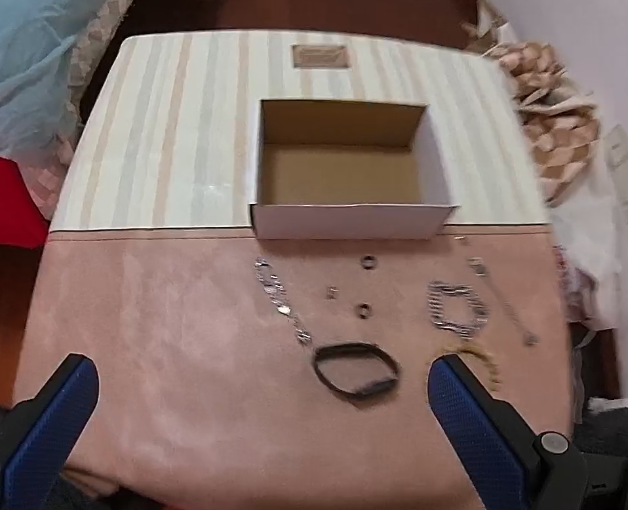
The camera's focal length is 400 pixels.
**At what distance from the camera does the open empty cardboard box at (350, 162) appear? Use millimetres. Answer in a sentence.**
In this image, the depth of the open empty cardboard box at (350, 162) is roughly 427 mm.

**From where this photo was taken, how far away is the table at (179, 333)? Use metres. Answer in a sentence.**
The table at (179, 333) lies at roughly 0.345 m from the camera.

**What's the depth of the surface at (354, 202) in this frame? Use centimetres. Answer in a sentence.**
In camera coordinates, the surface at (354, 202) has a depth of 40.9 cm.

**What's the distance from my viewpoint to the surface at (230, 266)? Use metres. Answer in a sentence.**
Measured from the camera, the surface at (230, 266) is 0.374 m away.

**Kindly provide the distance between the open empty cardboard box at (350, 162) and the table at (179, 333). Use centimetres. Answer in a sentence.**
Going straight from the open empty cardboard box at (350, 162) to the table at (179, 333) covers 24.8 cm.

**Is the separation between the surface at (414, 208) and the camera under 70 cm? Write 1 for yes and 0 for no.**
1

